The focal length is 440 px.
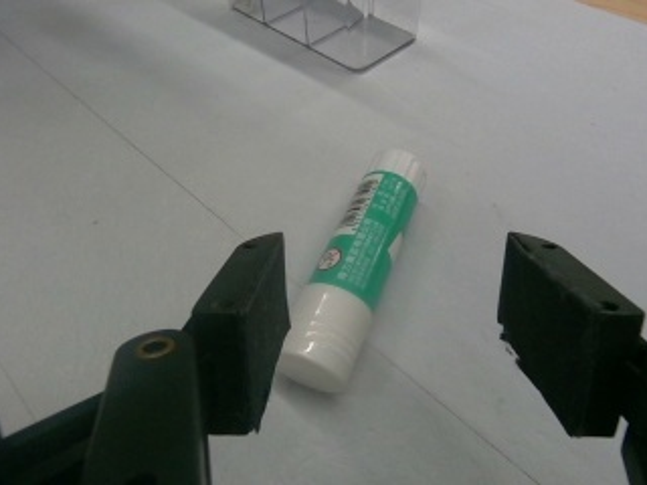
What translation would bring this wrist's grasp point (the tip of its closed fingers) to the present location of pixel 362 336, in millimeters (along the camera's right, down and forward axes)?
(-4, 24, 29)

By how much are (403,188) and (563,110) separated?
127mm

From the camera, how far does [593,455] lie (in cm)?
13.0

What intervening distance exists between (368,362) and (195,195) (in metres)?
0.110

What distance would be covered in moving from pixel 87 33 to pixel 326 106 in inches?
7.00

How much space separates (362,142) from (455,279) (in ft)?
0.289

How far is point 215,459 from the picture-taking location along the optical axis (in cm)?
13.7

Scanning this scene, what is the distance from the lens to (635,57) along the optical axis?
255 mm

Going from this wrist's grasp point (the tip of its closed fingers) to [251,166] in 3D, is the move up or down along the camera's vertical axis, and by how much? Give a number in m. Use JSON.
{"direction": "up", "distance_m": 0.043}

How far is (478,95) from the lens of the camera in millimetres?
239

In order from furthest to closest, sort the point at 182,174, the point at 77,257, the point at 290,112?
the point at 290,112 → the point at 182,174 → the point at 77,257

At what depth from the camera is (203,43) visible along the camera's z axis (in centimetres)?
28.4

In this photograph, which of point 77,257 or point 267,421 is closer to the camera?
point 267,421

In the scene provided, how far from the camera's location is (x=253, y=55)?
273 millimetres

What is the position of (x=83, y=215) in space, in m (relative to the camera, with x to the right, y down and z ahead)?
(-0.105, -0.012, 0.201)

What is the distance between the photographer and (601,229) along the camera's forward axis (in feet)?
0.593

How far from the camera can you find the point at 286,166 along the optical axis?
212 millimetres

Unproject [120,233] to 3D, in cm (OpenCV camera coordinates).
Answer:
(-8.6, -0.4, 19.3)

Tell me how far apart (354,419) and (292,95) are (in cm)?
17.6

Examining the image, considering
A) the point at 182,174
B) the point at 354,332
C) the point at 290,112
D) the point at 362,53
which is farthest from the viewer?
the point at 362,53

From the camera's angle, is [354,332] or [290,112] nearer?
[354,332]

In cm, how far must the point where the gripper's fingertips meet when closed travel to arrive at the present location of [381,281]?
3.9

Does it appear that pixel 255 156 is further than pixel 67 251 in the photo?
Yes

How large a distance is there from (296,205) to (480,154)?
94mm

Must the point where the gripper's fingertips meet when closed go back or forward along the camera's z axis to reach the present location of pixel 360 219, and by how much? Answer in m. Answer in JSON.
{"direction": "forward", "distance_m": 0.046}

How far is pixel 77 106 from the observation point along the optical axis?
24.9 cm

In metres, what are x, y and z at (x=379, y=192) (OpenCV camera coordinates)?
(0.021, -0.019, 0.165)
